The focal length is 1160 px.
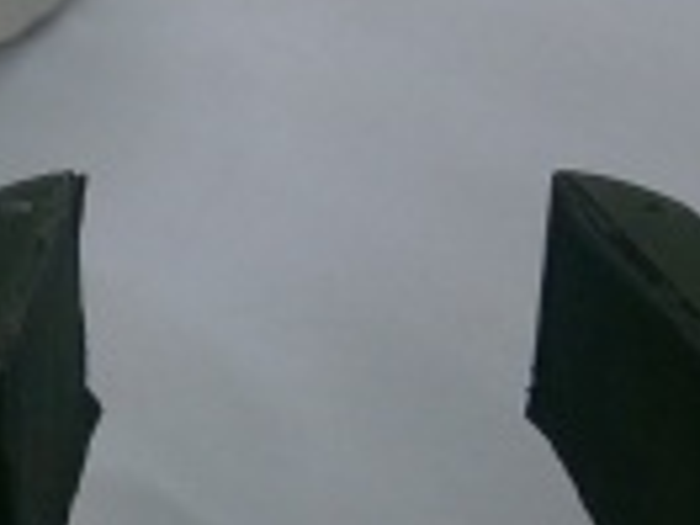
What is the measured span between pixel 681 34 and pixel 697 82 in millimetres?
11

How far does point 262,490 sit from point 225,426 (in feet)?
0.04

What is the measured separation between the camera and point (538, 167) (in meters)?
0.20

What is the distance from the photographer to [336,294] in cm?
19.1

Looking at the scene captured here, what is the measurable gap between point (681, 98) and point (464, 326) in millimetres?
59

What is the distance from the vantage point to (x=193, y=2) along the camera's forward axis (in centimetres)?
22.1

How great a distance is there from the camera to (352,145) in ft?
0.67

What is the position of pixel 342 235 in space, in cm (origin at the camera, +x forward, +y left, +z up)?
(19.6, 0.2, 0.5)

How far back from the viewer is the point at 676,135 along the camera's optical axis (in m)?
0.20

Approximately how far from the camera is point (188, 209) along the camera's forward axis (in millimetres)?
199

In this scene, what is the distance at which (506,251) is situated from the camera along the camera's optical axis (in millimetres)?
194

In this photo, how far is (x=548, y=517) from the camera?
17.4 cm

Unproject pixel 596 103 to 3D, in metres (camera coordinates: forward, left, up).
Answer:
(0.206, -0.042, 0.028)

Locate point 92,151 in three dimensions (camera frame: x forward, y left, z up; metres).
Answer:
(0.205, 0.047, 0.020)

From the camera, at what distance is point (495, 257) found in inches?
7.60

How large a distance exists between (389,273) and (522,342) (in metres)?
0.02
